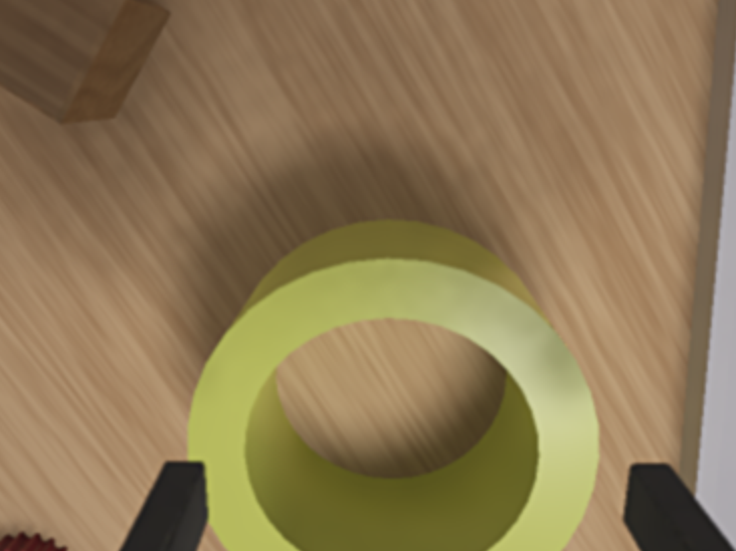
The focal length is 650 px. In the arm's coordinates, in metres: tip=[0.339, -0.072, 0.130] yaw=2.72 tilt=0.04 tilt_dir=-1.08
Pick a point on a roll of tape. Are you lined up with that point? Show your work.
Roll of tape: pixel (413, 521)
Going straight down, the gripper lands at: (406, 339)
Error right in the image ~ 0.003 m
Error up in the image ~ -0.050 m
Image right, in the arm's axes = (cos(yaw), sin(yaw)) = (cos(2.72), sin(2.72)) = (-0.912, 0.409)
Image up, in the arm's axes = (-sin(yaw), cos(yaw)) = (-0.409, -0.912)
Move = error right * image right + error up * image up = 0.003 * (-0.912, 0.409) + (-0.050) * (-0.409, -0.912) = (0.018, 0.047) m
Goal = tip + move = (0.339, -0.072) + (0.018, 0.047) = (0.357, -0.025) m
Length of the move = sqrt(0.018**2 + 0.047**2) = 0.050 m
Lined up (within 0.02 m)? 0.050 >= 0.02, so no
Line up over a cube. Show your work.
Cube: pixel (49, 23)
Going straight down, the gripper lands at: (406, 339)
Error right in the image ~ -0.089 m
Error up in the image ~ 0.094 m
Image right, in the arm's axes = (cos(yaw), sin(yaw)) = (cos(2.72), sin(2.72)) = (-0.912, 0.409)
Image up, in the arm's axes = (-sin(yaw), cos(yaw)) = (-0.409, -0.912)
Move = error right * image right + error up * image up = -0.089 * (-0.912, 0.409) + 0.094 * (-0.409, -0.912) = (0.043, -0.122) m
Goal = tip + move = (0.339, -0.072) + (0.043, -0.122) = (0.382, -0.194) m
Length of the move = sqrt(0.043**2 + (-0.122)**2) = 0.129 m
Already lined up (within 0.02 m)? 0.129 >= 0.02, so no
